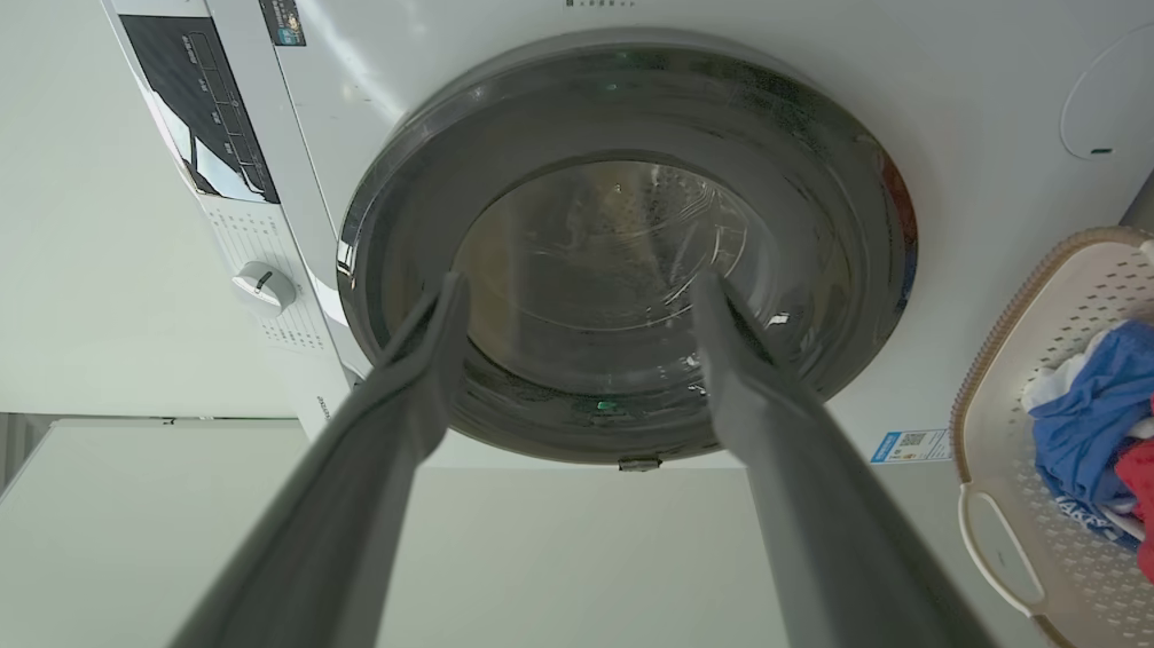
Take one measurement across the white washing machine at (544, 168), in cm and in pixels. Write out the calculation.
Real size ≈ 81.0 cm
Opposite edges: (179, 168), (1151, 168)
Size in pixels = 1151 − 179 = 972 px
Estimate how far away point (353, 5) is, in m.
0.374
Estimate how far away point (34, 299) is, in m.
1.361
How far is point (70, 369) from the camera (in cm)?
152.7
